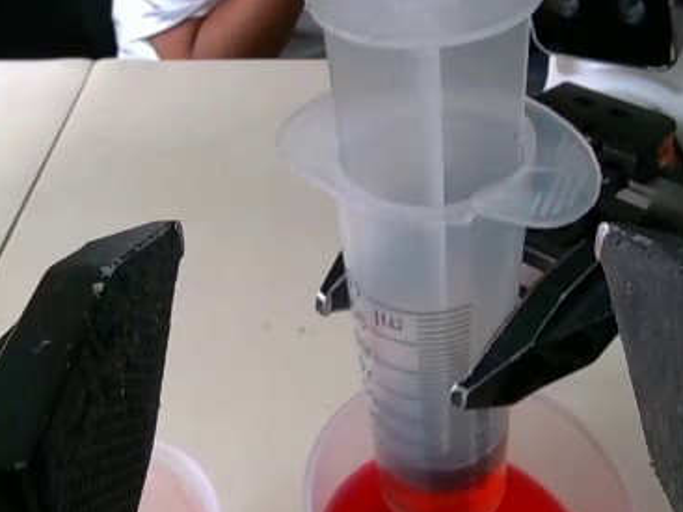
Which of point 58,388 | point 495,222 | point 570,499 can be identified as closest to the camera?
point 58,388

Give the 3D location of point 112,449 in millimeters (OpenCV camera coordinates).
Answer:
(-23, 19, 74)

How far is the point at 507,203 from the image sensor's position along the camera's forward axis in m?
0.14

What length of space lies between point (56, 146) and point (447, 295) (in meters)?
0.45

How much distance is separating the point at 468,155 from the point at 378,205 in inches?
0.77

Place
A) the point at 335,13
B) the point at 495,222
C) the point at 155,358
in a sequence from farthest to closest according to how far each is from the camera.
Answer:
the point at 495,222 → the point at 335,13 → the point at 155,358

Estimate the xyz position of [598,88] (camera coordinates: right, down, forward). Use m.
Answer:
(0.073, -0.048, 0.206)

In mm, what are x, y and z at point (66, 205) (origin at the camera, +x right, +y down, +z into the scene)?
(-180, -33, 472)

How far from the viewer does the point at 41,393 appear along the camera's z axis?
0.06 m

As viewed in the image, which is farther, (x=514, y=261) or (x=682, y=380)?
(x=514, y=261)

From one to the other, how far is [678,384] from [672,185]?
0.398 feet

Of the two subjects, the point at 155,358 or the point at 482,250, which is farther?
the point at 482,250

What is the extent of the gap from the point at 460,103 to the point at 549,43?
0.268ft

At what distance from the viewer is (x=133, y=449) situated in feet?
0.26

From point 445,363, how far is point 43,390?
0.12m

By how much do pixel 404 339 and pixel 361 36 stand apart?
73 millimetres

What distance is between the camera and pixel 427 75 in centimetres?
12.1

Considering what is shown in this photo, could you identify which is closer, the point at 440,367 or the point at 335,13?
the point at 335,13

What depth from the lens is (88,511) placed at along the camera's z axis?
69 millimetres

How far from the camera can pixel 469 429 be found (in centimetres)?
19.0

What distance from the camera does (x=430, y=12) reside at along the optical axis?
119 mm

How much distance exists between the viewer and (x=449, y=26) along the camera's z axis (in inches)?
4.56

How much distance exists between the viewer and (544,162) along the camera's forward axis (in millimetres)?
140
